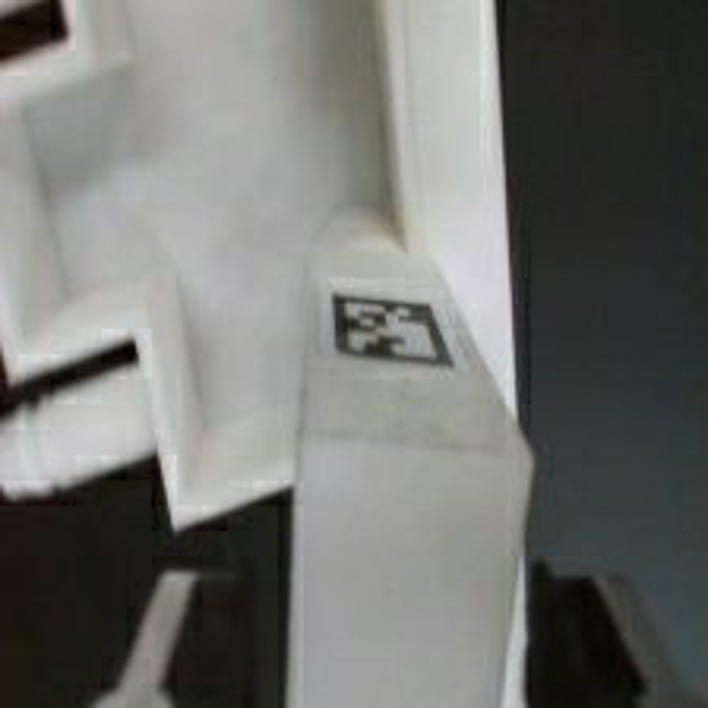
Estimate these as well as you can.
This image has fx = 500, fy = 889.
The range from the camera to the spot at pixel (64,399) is 5.3 in.
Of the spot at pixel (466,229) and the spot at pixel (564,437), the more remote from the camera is the spot at pixel (564,437).
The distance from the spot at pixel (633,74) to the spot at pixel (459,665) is 4.9 in.
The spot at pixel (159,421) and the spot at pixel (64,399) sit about 1.2 in from each other.
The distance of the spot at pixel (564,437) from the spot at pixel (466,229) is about 2.8 in.
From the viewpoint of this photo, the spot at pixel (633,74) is 5.8 in away.
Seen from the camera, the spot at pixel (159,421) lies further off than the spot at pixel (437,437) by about 2.3 in.
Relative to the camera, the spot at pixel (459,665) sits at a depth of 2.7 in.
